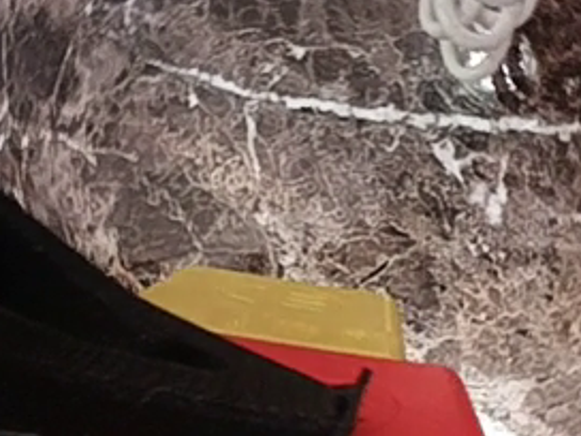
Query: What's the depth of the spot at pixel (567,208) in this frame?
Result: About 26.7 cm from the camera.
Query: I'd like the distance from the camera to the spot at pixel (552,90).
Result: It's 27.2 cm away.
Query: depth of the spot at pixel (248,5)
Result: 36.9 cm.
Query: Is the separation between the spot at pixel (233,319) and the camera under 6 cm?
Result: No
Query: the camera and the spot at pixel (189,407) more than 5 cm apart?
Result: Yes
